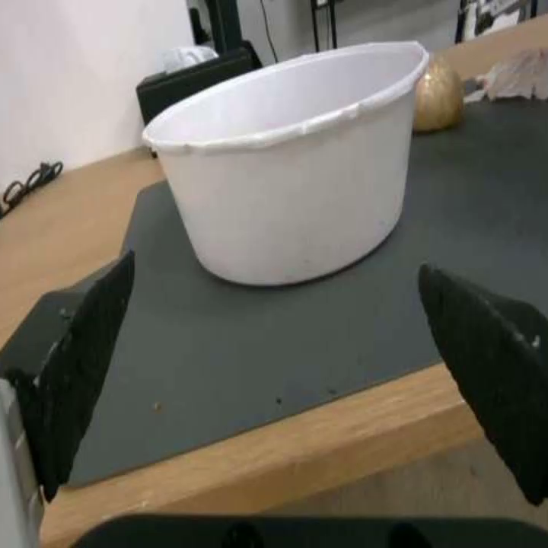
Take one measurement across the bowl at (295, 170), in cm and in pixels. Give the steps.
Actual span ≈ 16.9 cm
Edges: (179, 211), (411, 131)
Span in pixels = √((411 − 179)² + (211 − 131)²) = 245 px
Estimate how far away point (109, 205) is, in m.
0.522
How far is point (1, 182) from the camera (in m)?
0.759
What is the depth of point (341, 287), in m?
0.256
